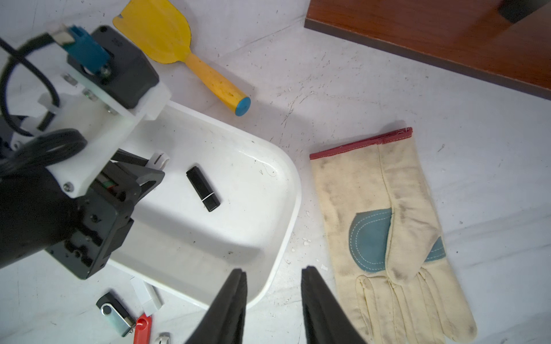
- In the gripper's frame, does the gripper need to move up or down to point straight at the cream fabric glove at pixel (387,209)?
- Shift down.
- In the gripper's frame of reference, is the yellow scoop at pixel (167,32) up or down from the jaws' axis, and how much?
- Shift 12.5 cm up.
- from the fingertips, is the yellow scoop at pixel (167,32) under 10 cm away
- no
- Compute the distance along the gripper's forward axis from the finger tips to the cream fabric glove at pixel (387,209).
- Still 13.0 cm.
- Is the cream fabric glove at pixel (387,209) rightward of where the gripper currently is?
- yes
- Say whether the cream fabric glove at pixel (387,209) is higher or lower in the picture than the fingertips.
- In the picture, the cream fabric glove at pixel (387,209) appears higher than the fingertips.
